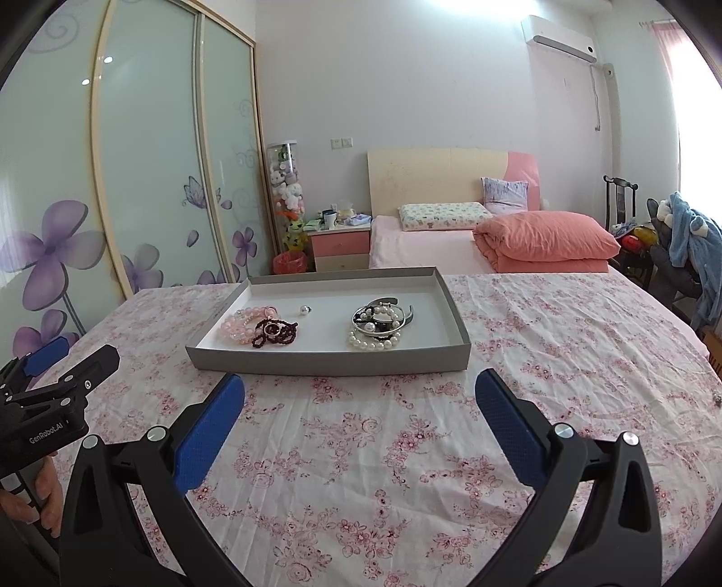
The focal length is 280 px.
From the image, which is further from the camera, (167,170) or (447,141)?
(447,141)

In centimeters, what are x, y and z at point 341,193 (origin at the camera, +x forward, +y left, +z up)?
(219.1, 15.6, 81.7)

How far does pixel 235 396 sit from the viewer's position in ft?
0.319

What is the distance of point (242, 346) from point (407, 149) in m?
2.071

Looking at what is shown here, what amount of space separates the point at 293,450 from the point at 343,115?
7.558 ft

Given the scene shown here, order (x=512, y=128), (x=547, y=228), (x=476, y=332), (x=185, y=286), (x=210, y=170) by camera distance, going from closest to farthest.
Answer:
1. (x=476, y=332)
2. (x=185, y=286)
3. (x=547, y=228)
4. (x=210, y=170)
5. (x=512, y=128)

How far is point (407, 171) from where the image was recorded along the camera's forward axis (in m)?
2.016

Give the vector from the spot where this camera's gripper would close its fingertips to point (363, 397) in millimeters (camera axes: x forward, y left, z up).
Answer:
(123, -1, -63)

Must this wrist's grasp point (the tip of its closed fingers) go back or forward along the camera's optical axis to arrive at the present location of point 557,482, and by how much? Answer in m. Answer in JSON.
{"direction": "back", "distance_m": 0.088}

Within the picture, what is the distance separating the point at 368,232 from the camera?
1.968 metres

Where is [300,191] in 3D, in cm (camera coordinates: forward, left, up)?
(207.6, 47.6, 80.3)

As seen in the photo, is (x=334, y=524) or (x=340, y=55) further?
(x=340, y=55)

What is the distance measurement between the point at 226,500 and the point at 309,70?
8.412 ft

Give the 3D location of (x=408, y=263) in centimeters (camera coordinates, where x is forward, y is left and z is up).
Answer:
(131.5, -23.0, 13.9)

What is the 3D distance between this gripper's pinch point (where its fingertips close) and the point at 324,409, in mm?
137

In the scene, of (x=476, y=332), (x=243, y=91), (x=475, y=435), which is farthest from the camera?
(x=243, y=91)

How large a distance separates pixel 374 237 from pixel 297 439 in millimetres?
1656

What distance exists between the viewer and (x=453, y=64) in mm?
1614

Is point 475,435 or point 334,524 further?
point 475,435

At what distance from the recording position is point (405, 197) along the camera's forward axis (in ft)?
6.874

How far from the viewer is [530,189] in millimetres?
1913

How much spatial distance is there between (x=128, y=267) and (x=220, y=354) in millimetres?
982

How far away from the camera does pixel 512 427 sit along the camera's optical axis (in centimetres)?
7.3

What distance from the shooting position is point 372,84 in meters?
1.769

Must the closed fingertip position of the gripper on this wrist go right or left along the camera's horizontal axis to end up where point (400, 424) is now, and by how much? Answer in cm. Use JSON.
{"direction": "right", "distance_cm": 3.4}

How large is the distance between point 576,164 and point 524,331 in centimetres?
269.9

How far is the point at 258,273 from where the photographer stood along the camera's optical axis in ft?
6.760
